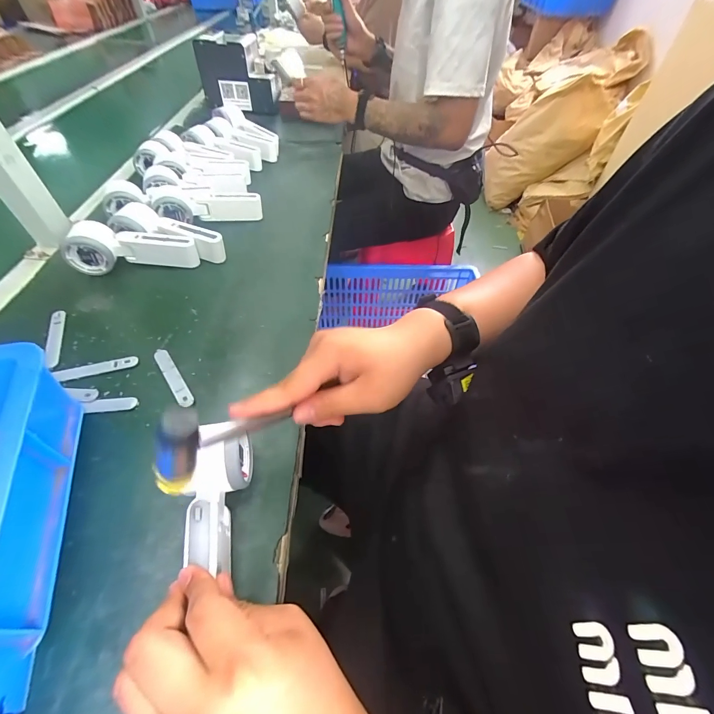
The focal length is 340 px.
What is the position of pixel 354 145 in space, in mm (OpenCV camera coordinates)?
(-8, -769, 1242)

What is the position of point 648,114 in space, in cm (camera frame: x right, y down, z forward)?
(111.7, -92.9, 131.1)

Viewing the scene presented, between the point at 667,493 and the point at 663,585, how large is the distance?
40mm

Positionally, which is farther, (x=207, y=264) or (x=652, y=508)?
(x=207, y=264)

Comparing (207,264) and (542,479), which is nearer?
(542,479)

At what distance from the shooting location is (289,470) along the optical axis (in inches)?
12.93

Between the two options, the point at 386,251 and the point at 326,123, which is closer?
the point at 326,123

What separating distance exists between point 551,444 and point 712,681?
0.118 m

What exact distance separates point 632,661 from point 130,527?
345mm

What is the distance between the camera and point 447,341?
309mm

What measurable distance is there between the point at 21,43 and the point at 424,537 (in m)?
1.927

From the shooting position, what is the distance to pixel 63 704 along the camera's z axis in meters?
0.226

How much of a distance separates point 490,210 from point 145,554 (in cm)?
222.7

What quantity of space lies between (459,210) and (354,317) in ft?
1.567

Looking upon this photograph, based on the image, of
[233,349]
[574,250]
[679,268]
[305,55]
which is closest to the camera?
[679,268]

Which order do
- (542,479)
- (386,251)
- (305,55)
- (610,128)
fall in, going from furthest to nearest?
(610,128)
(305,55)
(386,251)
(542,479)

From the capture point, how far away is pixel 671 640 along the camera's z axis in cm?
14.0

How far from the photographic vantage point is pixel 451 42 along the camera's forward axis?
65.3cm

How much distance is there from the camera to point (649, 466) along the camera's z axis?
0.173 metres

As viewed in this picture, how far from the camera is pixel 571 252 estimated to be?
11.03 inches

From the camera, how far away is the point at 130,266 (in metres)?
0.495

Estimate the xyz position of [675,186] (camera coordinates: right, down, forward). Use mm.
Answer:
(189, -101, 203)

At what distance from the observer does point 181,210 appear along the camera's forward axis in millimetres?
538
